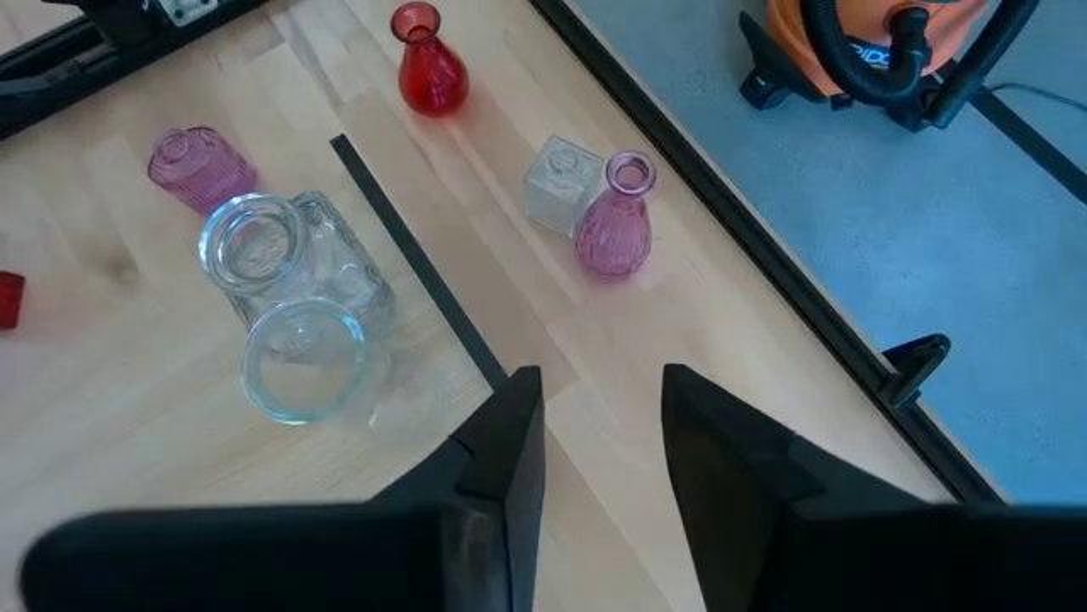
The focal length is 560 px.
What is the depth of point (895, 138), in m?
1.467
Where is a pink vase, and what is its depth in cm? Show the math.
Location: (613, 235)
Opposite edges: (595, 201), (650, 228)
Size in the image = √((650 - 595)² + (228 - 201)²) = 61 px
True size ≈ 5.0 cm
Distance from the camera = focal length × true size / size in the image = 560 × 5.0 / 61 = 45.9 cm
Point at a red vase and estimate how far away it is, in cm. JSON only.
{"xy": [432, 67], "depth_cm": 51.2}
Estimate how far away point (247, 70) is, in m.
0.582
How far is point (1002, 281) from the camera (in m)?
1.354
